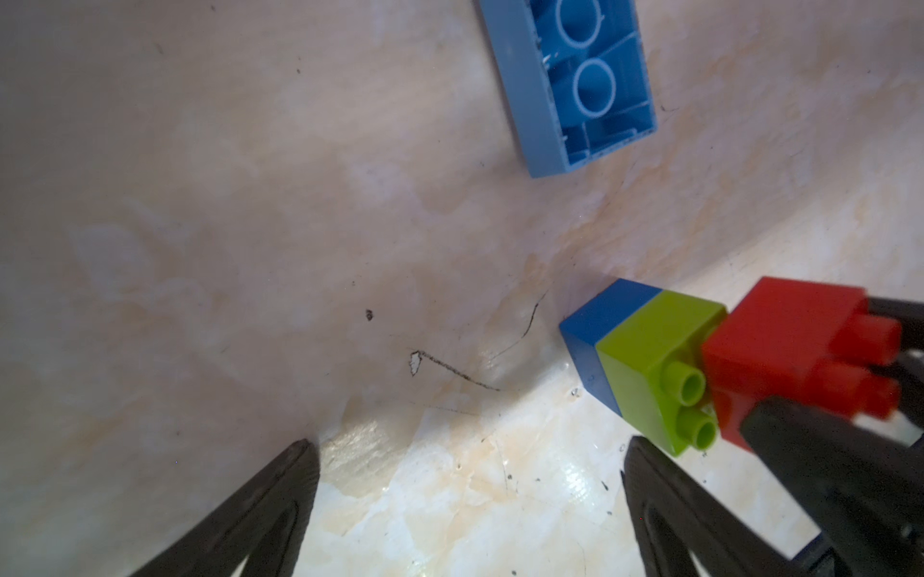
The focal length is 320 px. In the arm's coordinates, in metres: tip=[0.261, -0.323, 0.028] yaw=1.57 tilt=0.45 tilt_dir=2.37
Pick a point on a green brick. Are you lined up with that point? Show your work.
Green brick: at (649, 351)
Spot straight below the gripper: (449, 424)
Offset right in the picture ≈ 0.048 m
Offset up in the picture ≈ 0.031 m
Picture right, in the arm's axes = (cos(yaw), sin(yaw)) = (cos(1.57), sin(1.57)) = (0.001, 1.000)
Picture up, in the arm's axes = (-sin(yaw), cos(yaw)) = (-1.000, 0.001)
Move = offset right × picture right + offset up × picture up = 0.048 × (0.001, 1.000) + 0.031 × (-1.000, 0.001) = (-0.031, 0.048) m
Target = tip + move = (0.261, -0.323) + (-0.031, 0.048) = (0.230, -0.275) m
Length of the move = √((-0.031)² + 0.048²) = 0.057 m
Lined up (within 0.02 m)? 0.057 ≥ 0.02, so no
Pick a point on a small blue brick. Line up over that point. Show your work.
Small blue brick: at (614, 305)
Spot straight below the gripper: (449, 424)
Offset right in the picture ≈ 0.057 m
Offset up in the picture ≈ 0.038 m
Picture right, in the arm's axes = (cos(yaw), sin(yaw)) = (cos(1.57), sin(1.57)) = (0.001, 1.000)
Picture up, in the arm's axes = (-sin(yaw), cos(yaw)) = (-1.000, 0.001)
Move = offset right × picture right + offset up × picture up = 0.057 × (0.001, 1.000) + 0.038 × (-1.000, 0.001) = (-0.038, 0.057) m
Target = tip + move = (0.261, -0.323) + (-0.038, 0.057) = (0.223, -0.266) m
Length of the move = √((-0.038)² + 0.057²) = 0.069 m
Lined up already (within 0.02 m)? 0.069 ≥ 0.02, so no
